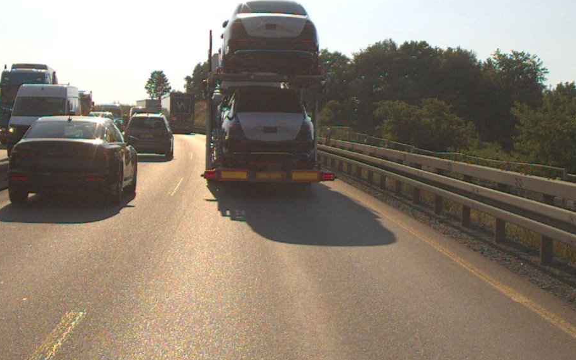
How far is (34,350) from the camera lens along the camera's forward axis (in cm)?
674

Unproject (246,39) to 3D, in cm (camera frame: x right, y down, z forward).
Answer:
(-78, -253, 1924)

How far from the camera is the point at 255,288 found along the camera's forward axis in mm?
9330

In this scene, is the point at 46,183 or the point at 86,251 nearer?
the point at 86,251

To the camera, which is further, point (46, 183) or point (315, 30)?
point (315, 30)

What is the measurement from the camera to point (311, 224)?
49.5 feet

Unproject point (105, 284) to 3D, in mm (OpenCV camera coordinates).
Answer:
(-1650, 897, 9312)

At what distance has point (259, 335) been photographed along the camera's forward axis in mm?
7374

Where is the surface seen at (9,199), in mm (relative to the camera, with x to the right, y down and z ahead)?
(-4495, 305, 16547)

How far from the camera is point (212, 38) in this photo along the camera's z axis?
26100 mm

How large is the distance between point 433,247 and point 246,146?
744cm

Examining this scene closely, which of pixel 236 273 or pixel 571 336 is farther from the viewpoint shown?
pixel 236 273

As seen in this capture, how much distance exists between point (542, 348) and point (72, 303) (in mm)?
3707

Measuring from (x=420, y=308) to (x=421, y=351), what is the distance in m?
1.50

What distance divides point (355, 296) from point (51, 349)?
3.01 metres

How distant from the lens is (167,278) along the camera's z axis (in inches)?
381

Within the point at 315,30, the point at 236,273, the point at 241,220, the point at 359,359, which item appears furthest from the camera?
the point at 315,30

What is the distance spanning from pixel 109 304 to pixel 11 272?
2.00m

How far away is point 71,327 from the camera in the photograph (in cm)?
739

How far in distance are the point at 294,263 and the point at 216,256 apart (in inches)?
41.5

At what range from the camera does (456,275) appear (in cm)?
1033

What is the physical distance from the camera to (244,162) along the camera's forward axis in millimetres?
21043

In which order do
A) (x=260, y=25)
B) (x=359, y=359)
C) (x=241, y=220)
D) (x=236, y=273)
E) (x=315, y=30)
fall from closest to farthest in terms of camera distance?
(x=359, y=359) < (x=236, y=273) < (x=241, y=220) < (x=260, y=25) < (x=315, y=30)
